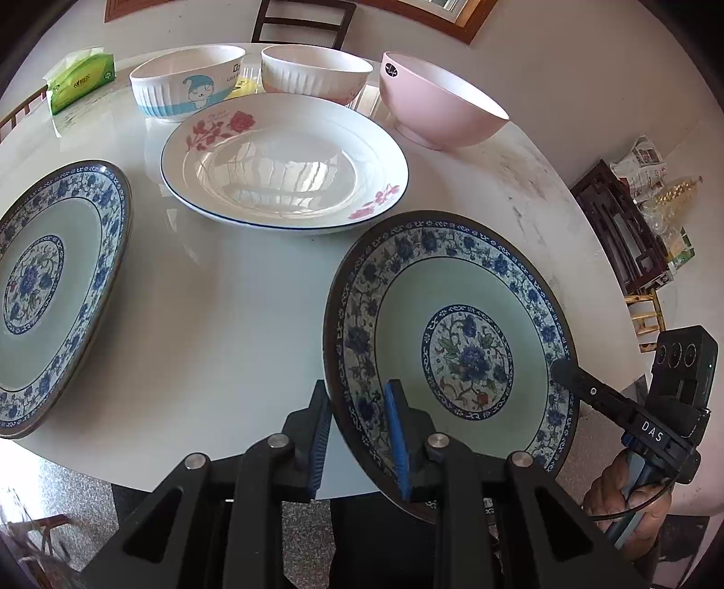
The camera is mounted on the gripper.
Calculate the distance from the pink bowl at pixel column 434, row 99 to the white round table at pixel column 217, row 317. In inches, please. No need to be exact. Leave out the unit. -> 11
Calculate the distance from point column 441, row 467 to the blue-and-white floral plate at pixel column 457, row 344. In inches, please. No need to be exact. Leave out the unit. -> 5
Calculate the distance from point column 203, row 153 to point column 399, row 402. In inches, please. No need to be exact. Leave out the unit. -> 9
